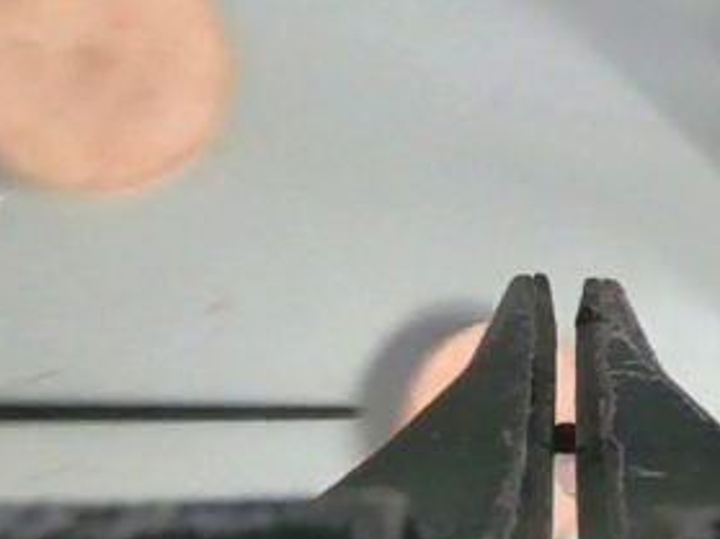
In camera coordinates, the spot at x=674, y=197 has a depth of forty-nine centimetres.
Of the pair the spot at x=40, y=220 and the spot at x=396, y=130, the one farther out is the spot at x=396, y=130.
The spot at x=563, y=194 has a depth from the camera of forty-seven centimetres.
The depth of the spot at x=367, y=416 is forty-one centimetres.
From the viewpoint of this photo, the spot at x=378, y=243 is forty-three centimetres away.
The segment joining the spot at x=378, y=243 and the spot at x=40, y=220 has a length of twelve centimetres.
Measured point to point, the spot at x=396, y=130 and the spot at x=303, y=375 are ten centimetres apart.
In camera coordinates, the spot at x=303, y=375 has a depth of forty-one centimetres.
